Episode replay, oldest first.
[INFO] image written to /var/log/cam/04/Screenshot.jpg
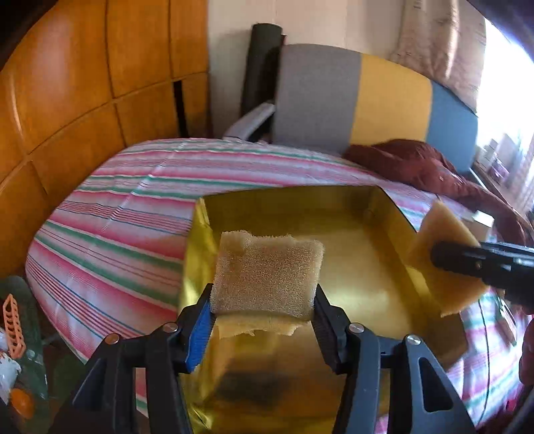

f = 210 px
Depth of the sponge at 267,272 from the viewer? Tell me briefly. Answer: 10.3cm, roughly.
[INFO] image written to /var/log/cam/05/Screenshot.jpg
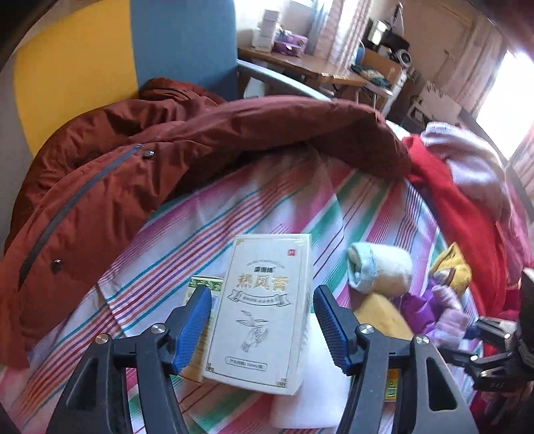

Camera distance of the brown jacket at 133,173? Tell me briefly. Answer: 14.4cm, roughly.
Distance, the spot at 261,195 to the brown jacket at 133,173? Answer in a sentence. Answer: My estimate is 13.2cm.
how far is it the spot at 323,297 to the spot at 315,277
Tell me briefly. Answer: 8.3cm or so.
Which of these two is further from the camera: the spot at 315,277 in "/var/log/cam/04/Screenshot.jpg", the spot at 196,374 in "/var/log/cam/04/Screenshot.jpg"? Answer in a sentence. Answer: The spot at 196,374 in "/var/log/cam/04/Screenshot.jpg" is farther.
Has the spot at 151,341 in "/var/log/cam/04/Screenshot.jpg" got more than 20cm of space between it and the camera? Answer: No
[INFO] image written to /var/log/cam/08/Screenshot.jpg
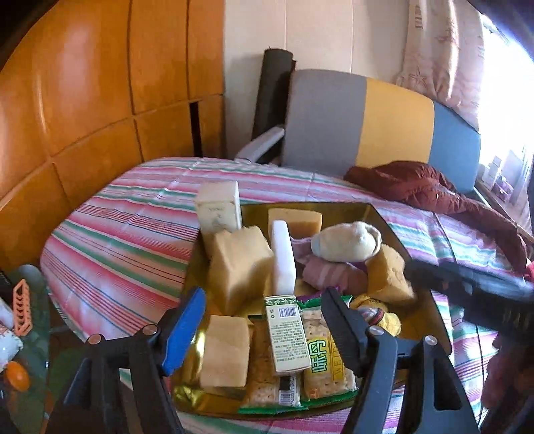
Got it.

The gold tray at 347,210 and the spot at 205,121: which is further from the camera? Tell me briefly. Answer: Probably the spot at 205,121.
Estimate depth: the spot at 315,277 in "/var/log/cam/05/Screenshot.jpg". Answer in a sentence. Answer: The camera is 18.3cm from the spot at 315,277 in "/var/log/cam/05/Screenshot.jpg".
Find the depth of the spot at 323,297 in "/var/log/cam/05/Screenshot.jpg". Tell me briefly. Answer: Approximately 10.2cm.
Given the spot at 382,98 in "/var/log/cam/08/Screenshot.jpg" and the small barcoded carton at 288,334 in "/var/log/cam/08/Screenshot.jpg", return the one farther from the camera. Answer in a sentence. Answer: The farther one is the spot at 382,98 in "/var/log/cam/08/Screenshot.jpg".
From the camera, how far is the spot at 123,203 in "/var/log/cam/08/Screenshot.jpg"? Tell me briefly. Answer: Around 40.7cm.
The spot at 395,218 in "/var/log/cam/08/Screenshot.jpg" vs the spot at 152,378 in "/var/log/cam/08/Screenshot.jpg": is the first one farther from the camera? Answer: Yes
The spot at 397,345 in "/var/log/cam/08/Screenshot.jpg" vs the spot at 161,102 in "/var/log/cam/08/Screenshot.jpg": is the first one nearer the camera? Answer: Yes
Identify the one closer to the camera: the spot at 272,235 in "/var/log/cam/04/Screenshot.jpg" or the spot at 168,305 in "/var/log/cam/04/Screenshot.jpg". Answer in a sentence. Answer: The nearer one is the spot at 168,305 in "/var/log/cam/04/Screenshot.jpg".
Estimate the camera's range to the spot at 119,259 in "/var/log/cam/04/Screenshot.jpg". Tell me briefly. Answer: Approximately 24.1cm.
